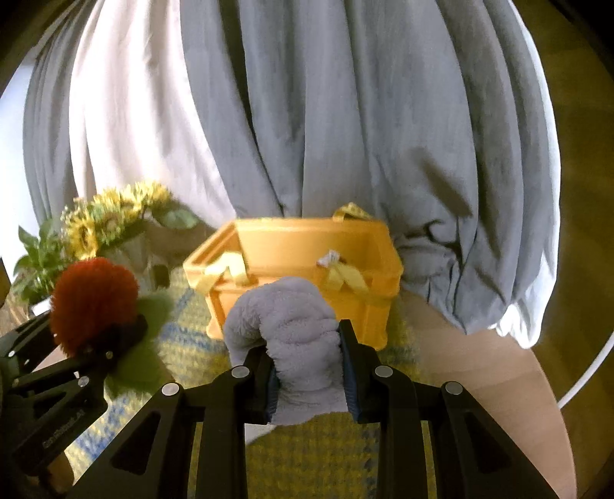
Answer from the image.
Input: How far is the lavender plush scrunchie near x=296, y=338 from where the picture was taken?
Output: approx. 91 mm
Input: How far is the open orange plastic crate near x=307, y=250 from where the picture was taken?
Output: approx. 447 mm
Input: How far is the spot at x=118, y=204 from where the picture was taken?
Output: approx. 319 mm
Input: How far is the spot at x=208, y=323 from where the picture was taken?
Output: approx. 388 mm
